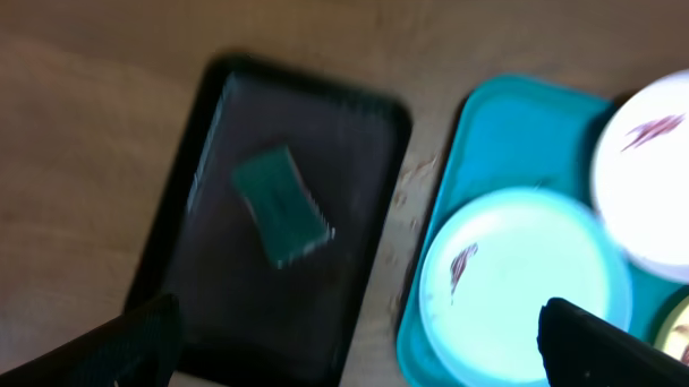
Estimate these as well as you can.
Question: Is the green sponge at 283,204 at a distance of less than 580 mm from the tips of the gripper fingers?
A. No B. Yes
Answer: B

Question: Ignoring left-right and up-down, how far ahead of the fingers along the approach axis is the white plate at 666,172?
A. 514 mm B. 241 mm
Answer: B

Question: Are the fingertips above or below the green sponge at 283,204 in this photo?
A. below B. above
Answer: A

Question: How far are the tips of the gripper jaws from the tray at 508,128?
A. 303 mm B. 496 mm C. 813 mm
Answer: A

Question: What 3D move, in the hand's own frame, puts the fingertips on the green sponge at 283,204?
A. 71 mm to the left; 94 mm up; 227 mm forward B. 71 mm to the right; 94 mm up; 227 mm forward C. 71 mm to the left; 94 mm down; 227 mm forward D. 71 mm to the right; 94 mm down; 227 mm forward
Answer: C

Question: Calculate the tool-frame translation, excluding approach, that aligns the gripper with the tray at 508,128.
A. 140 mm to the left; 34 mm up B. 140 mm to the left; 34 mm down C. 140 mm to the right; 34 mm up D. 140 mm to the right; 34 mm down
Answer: D

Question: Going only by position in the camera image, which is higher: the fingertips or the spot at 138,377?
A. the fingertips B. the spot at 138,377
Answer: A

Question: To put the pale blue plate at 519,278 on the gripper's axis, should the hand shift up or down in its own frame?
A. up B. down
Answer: B

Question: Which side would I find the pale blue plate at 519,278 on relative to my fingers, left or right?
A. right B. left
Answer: A

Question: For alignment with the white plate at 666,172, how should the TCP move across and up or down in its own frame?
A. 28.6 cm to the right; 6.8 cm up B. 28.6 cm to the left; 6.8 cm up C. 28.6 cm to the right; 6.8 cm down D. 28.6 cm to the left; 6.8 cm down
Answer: C

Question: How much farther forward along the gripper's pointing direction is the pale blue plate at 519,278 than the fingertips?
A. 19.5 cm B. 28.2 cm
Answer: A

